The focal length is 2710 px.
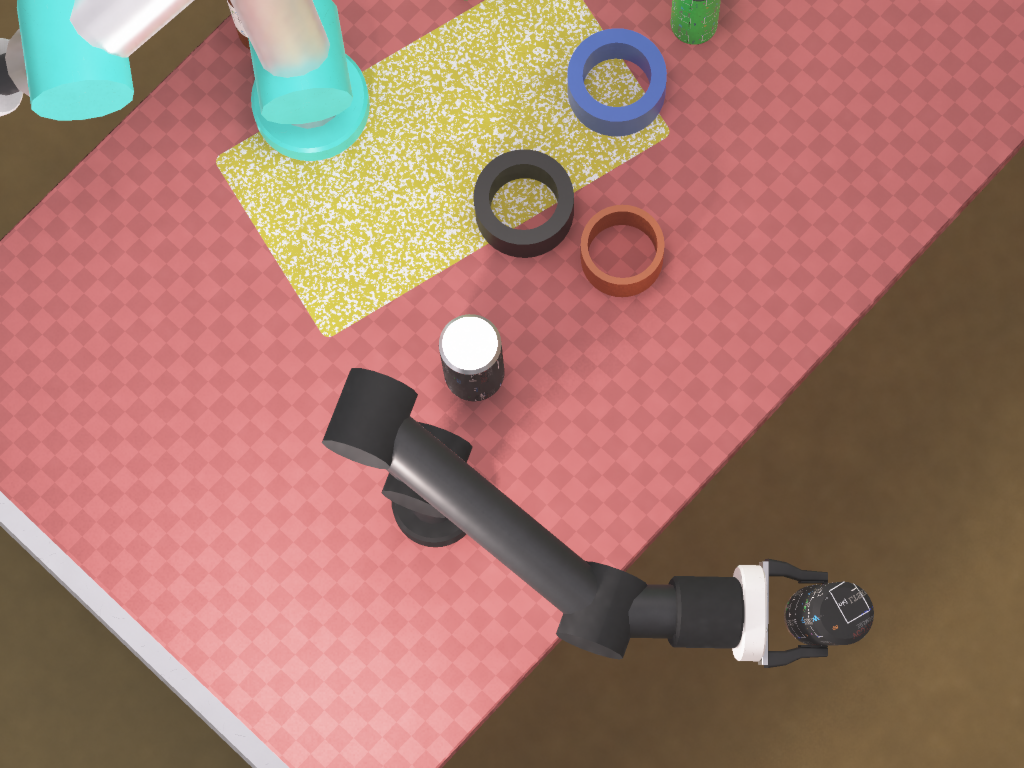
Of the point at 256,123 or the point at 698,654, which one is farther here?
the point at 698,654

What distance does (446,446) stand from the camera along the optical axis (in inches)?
103.89

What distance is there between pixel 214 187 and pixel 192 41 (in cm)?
81.4

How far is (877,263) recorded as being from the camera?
9.789ft

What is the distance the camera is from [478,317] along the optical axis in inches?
112.33

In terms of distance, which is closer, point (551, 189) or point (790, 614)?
point (790, 614)

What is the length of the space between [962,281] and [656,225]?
33.54 inches

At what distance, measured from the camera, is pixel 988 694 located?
138.92 inches

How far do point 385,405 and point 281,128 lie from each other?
1.735 ft

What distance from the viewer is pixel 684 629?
267.4 cm

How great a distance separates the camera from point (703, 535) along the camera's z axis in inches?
141.40

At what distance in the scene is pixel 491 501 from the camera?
2.634 meters

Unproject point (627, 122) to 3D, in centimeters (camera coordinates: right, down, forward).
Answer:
(12.7, -28.8, 298.8)

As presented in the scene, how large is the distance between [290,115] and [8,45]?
36.3 cm

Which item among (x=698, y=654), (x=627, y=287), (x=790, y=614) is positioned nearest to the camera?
(x=790, y=614)

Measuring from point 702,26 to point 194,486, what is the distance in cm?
75.4

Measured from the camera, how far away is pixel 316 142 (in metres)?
2.999

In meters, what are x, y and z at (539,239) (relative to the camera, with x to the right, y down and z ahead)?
(0.030, -0.157, 2.950)

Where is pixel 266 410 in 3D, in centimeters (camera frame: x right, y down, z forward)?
(-26.8, 2.9, 295.9)

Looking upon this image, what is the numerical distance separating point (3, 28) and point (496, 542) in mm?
1503

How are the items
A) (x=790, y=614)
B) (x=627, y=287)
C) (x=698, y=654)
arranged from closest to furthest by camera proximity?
1. (x=790, y=614)
2. (x=627, y=287)
3. (x=698, y=654)

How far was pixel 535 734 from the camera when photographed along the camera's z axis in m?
3.530

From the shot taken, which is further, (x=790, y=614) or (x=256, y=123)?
(x=256, y=123)
